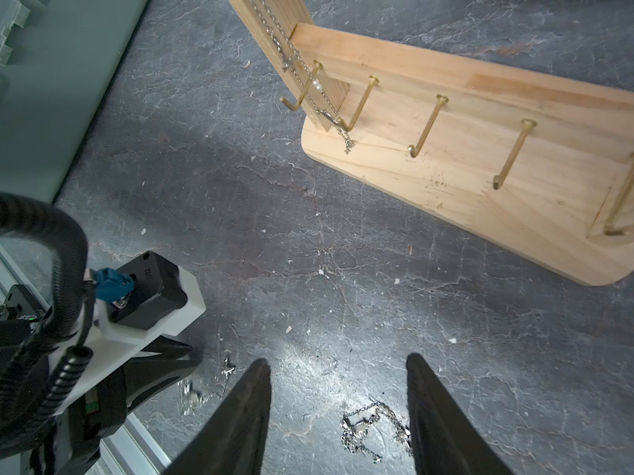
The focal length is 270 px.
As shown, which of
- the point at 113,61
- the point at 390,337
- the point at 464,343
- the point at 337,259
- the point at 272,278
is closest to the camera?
the point at 464,343

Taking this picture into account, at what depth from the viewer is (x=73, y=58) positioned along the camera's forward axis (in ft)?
1.235

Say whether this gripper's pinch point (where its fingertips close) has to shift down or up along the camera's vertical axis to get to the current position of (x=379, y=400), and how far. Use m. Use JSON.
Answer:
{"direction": "down", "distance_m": 0.065}

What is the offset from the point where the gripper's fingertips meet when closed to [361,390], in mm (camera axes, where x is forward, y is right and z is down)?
(109, 27, 61)

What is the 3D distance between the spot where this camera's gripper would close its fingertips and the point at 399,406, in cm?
12.8

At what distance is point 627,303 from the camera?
0.149 m

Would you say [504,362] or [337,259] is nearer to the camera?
[504,362]

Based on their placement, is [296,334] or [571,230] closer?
[571,230]

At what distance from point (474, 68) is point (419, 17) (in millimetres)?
164

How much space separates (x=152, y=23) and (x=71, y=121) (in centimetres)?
17.9

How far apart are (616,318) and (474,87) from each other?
159mm

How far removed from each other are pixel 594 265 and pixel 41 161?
0.615 meters

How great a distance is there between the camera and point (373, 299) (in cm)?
21.2

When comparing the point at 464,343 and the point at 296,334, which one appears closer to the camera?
the point at 464,343

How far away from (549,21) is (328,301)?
0.885 ft

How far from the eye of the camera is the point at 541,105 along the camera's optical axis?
105mm

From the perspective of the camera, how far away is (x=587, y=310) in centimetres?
15.6

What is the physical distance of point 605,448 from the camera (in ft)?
0.474

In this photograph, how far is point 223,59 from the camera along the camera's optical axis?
1.086ft

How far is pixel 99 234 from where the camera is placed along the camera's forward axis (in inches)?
14.73

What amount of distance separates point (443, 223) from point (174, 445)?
0.311 metres

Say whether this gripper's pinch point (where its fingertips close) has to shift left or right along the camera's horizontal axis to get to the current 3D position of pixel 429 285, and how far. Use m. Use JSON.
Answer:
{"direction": "right", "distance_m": 0.078}

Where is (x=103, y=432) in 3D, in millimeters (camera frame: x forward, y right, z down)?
(185, -136, 117)

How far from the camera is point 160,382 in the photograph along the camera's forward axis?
0.242m

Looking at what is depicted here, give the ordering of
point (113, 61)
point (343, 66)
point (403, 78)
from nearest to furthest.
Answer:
point (403, 78) → point (343, 66) → point (113, 61)

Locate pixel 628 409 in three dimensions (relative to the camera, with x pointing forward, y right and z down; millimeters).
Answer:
(143, 179, 92)

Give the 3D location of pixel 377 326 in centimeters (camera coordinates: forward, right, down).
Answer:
(20.7, 4.8, 6.5)
